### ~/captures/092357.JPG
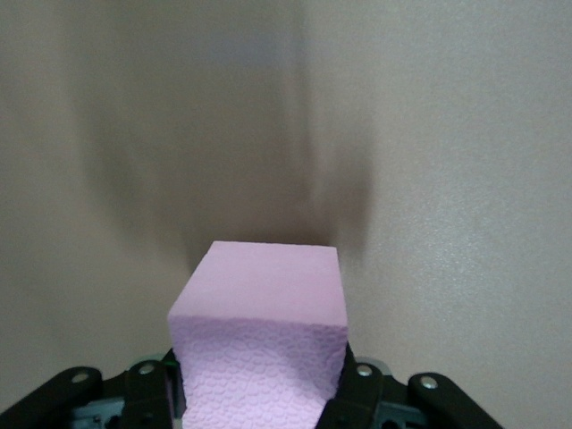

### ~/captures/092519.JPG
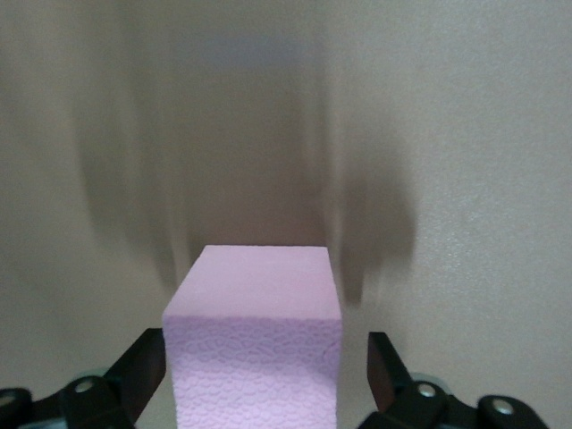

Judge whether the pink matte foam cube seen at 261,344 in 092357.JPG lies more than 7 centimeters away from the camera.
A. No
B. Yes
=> B. Yes
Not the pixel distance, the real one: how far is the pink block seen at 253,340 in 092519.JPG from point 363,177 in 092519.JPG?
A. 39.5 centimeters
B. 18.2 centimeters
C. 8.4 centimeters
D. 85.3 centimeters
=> C. 8.4 centimeters
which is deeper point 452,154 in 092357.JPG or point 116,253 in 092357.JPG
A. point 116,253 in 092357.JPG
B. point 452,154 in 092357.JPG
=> A. point 116,253 in 092357.JPG
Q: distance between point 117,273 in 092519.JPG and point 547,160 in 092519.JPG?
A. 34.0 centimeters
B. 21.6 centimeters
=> B. 21.6 centimeters
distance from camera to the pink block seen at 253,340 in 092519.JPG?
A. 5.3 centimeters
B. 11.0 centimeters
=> B. 11.0 centimeters
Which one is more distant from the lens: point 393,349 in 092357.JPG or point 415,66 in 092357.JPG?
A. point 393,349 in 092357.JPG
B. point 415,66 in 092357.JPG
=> A. point 393,349 in 092357.JPG
